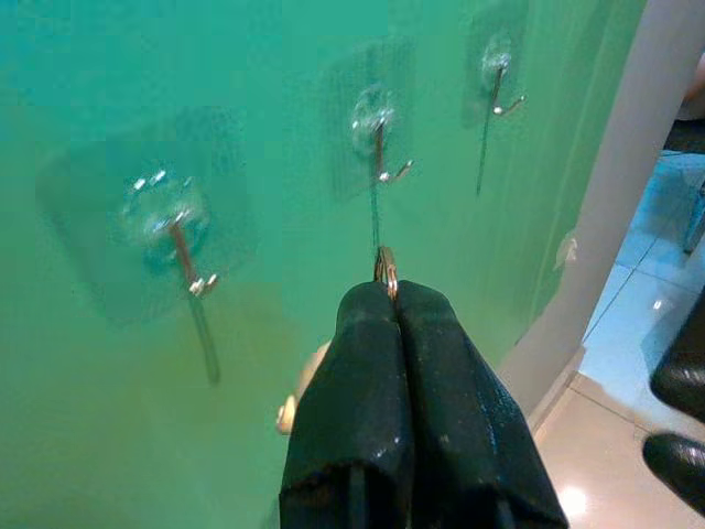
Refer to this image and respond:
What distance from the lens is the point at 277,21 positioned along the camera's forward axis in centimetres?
13.6

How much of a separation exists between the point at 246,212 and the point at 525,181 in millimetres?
238

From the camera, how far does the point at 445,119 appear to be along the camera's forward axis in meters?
0.22

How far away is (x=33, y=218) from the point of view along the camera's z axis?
0.11m

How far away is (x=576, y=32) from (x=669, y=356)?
1.02m

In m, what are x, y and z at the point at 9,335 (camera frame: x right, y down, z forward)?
(-0.092, 0.018, 0.118)

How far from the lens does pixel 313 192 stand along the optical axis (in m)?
0.18

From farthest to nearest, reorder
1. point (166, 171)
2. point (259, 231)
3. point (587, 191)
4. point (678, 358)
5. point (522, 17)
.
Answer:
point (678, 358) > point (587, 191) > point (522, 17) > point (259, 231) > point (166, 171)

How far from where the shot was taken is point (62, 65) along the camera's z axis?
103 mm

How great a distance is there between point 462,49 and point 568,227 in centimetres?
32.1

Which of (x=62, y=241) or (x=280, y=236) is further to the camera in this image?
(x=280, y=236)

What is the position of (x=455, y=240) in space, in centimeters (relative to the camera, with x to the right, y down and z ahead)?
(6.3, -1.6, 28.2)

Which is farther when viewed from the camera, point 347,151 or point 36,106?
point 347,151

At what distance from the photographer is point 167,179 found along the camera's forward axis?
0.13 meters

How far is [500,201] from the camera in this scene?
1.008 ft

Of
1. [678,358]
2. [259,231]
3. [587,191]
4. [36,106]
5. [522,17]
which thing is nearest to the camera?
[36,106]

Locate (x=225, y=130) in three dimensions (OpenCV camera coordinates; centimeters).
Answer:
(-4.1, -4.3, 13.9)

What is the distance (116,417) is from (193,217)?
7.4cm

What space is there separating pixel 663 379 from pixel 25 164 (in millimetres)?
1255

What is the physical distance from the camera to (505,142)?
27.5cm

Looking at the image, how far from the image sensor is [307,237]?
18.5 centimetres

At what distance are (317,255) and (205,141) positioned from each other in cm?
7.3
